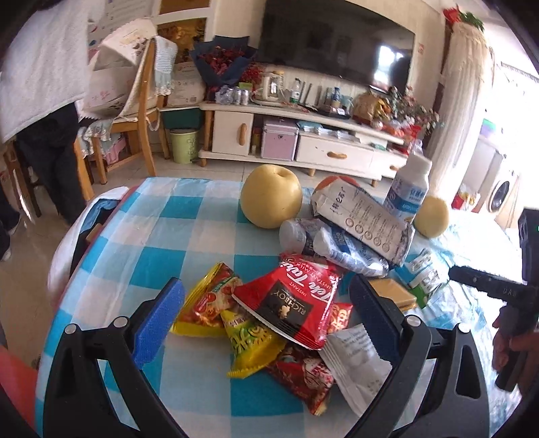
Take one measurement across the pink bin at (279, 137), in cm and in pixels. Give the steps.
Real size ≈ 21.8 cm
Edge pixels: (262, 136), (297, 140)
Size in pixels = √((297 - 262)² + (140 - 136)²) = 35 px
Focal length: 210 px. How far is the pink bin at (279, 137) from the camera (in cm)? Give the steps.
Distance = focal length · real size / size in pixels = 210 · 21.8 / 35 = 130.8 cm
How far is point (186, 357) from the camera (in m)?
0.133
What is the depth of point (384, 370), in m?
0.107
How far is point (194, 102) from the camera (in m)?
1.168
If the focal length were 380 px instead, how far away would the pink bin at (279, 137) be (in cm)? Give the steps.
Distance = focal length · real size / size in pixels = 380 · 21.8 / 35 = 236.7 cm
